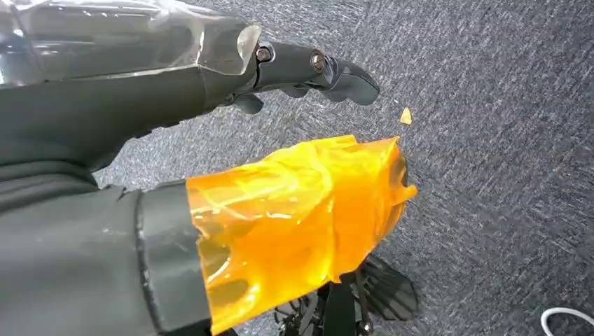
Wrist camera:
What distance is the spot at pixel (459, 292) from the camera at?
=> About 50.8 centimetres
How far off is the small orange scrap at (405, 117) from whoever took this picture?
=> About 57.2 centimetres
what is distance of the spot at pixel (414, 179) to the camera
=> About 55.6 centimetres
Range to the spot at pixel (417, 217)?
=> About 55.0 centimetres
